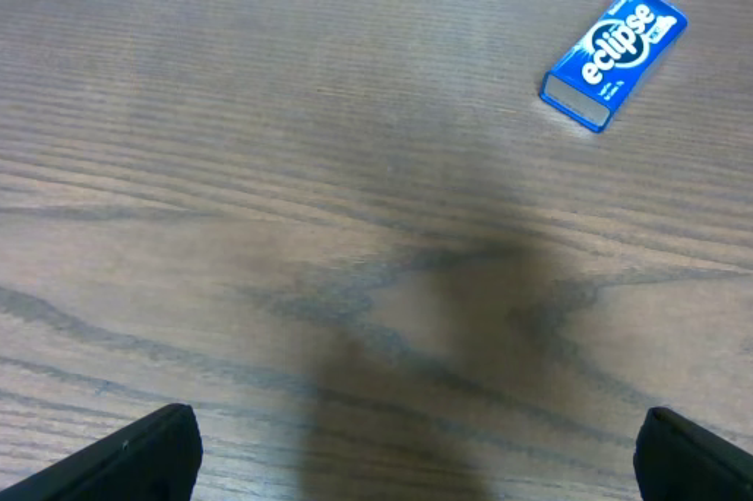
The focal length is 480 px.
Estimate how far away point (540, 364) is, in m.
0.199
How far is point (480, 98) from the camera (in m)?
0.249
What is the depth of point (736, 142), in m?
0.239
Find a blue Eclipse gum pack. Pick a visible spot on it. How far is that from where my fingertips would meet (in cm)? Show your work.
Where the fingertips would meet: pixel (410, 432), depth ≈ 9.5 cm
Blue Eclipse gum pack: pixel (591, 81), depth ≈ 22.7 cm
Forward = object depth − fingertip depth = 22.7 − 9.5 = 13.2 cm
Right of the fingertips ≈ 8.5 cm
Down from the fingertips ≈ -12.2 cm
Straight-line distance = √(forward² + right² + down²) = √(13.2² + 8.5² + (-12.2)²) = 19.9 cm
